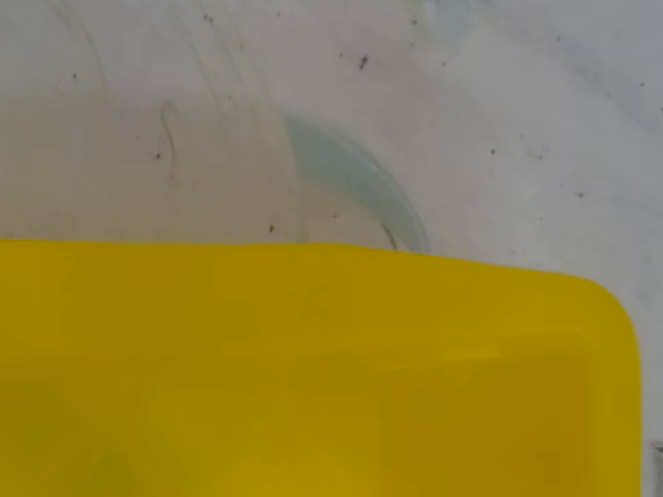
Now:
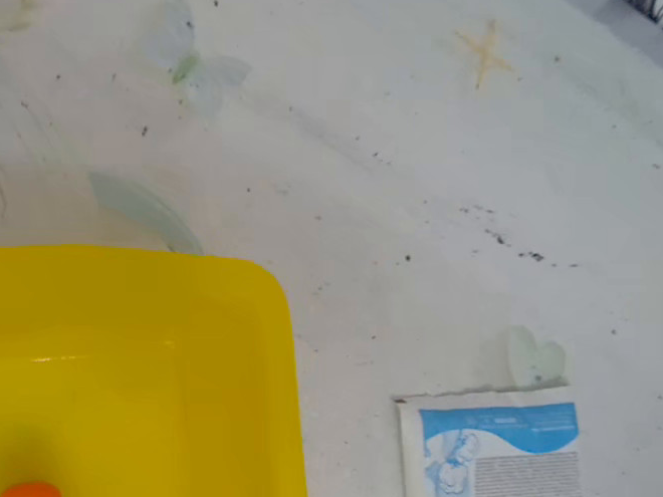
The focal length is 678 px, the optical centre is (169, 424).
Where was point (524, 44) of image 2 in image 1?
out of view
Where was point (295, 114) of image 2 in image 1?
[563, 47]
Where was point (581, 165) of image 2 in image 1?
out of view
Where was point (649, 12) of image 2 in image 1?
out of view
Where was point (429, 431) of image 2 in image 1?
out of view
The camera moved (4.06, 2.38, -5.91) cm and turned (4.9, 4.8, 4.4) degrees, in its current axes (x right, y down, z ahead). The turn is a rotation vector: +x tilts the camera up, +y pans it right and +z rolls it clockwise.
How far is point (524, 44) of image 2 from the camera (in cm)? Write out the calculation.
Same point in image 1: out of view, so can't triangulate
Estimated depth ≈ 31.9 cm
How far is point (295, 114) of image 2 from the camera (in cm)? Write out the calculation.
Same point in image 1: (563, 47)
Lens distortion: small, but non-square pixels can throw off triangulation
Estimated depth ≈ 27.9 cm
